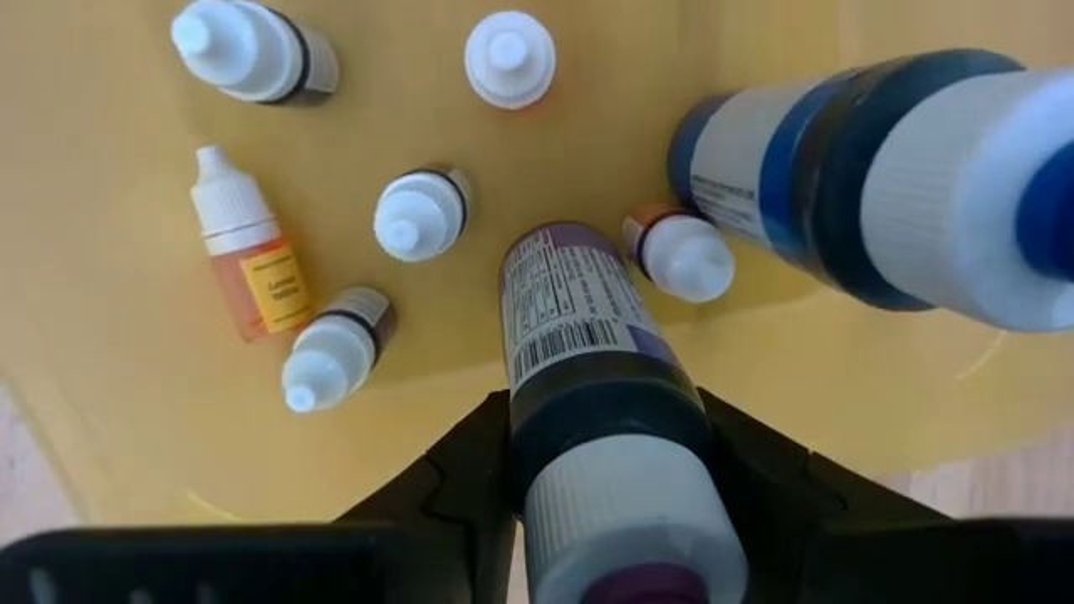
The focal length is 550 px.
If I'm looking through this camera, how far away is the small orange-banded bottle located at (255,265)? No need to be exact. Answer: 14 centimetres
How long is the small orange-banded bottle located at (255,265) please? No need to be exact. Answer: 5 centimetres
